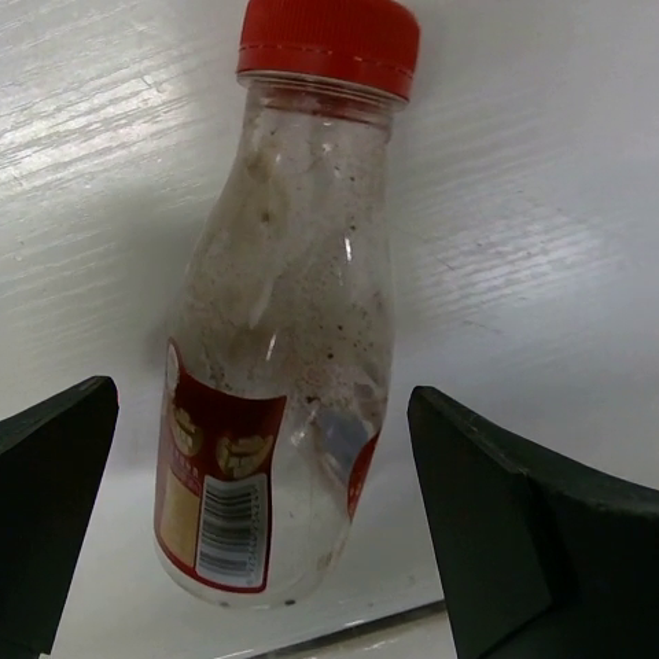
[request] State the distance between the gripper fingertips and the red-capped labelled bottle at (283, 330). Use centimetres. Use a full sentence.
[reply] The Euclidean distance from the gripper fingertips to the red-capped labelled bottle at (283, 330) is 3.4 centimetres.
